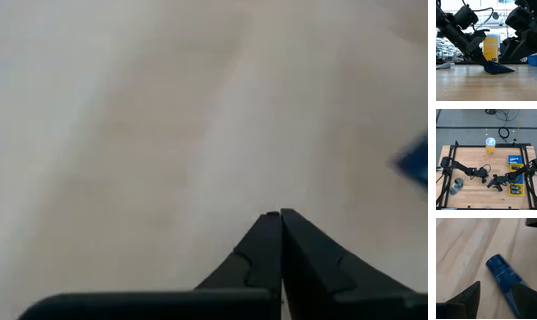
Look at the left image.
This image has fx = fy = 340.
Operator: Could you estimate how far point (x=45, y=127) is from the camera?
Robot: Approx. 5.0 inches
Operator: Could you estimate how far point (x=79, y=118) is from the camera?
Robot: Approx. 5.1 inches
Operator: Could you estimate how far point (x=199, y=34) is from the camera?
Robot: Approx. 5.9 inches
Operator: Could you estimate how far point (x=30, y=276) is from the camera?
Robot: Approx. 4.0 inches
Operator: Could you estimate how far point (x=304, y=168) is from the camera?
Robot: Approx. 4.7 inches
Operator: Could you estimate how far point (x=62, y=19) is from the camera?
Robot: Approx. 6.0 inches
